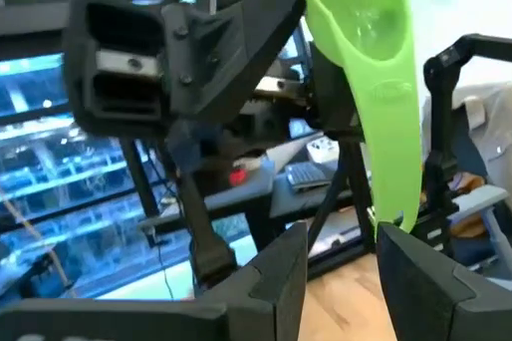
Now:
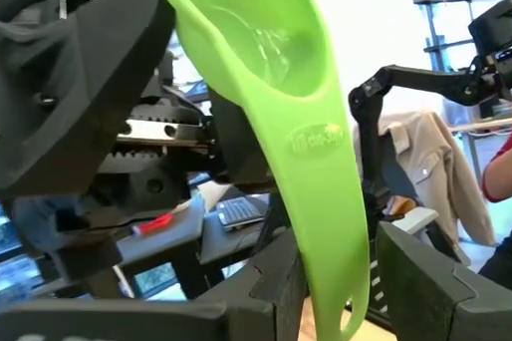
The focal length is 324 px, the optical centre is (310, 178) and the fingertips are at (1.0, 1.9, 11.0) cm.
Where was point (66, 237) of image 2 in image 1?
[203, 161]
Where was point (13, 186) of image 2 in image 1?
[197, 115]
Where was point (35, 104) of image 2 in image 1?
[207, 62]
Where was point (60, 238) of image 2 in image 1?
[199, 161]
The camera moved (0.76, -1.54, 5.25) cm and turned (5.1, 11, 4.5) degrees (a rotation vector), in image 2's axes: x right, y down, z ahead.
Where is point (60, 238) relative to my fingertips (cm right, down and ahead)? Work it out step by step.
Same point in image 1: (199, 161)
Lens distortion: small
With the camera's turn undone = (199, 161) rotated by (-5.1, -11, -4.5) degrees = (124, 202)
Shift in x = 124 − 60 = 64 px
Pixels from centre = 124 − 310 = -186 px
Depth = (focal length × move right − pixels from centre × move ahead) / shift = (324 × 0.76 − (-186) × 5.25) / 64 = (246.24 − (-976.5)) / 64 = 1222.74 / 64 = 19.1 cm
Right of the camera ≈ -15.0 cm
Down from the camera ≈ 3.6 cm
From the fingertips = (right, down, depth) − fingertips = (-15.0, 3.6, 19.1) − (1.0, 1.9, 11.0) = (-16.0, 1.7, 8.1) cm
Is that point where the fingertips would close? no
